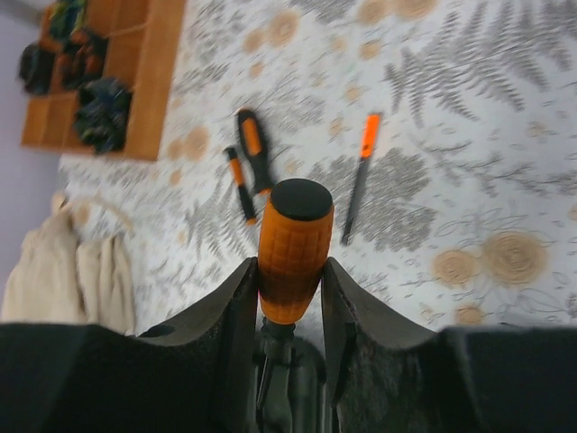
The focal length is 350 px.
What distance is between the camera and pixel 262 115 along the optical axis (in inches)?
15.52

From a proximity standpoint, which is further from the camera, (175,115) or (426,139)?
(175,115)

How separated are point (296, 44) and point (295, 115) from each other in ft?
0.26

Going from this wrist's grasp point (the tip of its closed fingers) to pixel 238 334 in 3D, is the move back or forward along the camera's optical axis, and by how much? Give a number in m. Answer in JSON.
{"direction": "back", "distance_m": 0.066}

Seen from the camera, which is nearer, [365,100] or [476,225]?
[476,225]

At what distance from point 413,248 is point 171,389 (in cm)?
27.1

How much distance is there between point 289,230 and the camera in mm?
118

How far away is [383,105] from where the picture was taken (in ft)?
1.04

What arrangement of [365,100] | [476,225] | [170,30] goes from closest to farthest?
[476,225] → [365,100] → [170,30]

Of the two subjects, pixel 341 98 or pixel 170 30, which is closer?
pixel 341 98

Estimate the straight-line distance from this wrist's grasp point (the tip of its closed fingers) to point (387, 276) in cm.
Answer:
17.6

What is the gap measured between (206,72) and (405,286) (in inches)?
14.00

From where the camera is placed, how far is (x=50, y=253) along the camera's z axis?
541mm

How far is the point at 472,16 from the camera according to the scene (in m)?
0.28

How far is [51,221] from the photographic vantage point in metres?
0.58

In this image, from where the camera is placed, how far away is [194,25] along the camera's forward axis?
47.6 cm

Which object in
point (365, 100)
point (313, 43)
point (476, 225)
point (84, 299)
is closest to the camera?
point (476, 225)

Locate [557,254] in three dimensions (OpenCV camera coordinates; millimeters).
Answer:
(183, 24, 240)

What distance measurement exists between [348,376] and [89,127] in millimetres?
498

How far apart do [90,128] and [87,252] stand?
17.9cm

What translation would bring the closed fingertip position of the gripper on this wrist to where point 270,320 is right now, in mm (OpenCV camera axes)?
(-9, 26, 7)

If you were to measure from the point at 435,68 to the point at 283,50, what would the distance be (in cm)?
17.0

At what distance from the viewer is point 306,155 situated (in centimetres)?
35.8

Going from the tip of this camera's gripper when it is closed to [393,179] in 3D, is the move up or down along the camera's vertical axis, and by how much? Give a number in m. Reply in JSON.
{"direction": "up", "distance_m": 0.055}

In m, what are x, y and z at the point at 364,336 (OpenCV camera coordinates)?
(0.014, 0.022, 0.067)

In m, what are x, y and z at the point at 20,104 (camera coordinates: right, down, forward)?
(-0.496, -0.212, 0.637)

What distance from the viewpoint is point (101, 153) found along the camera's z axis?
1.488ft
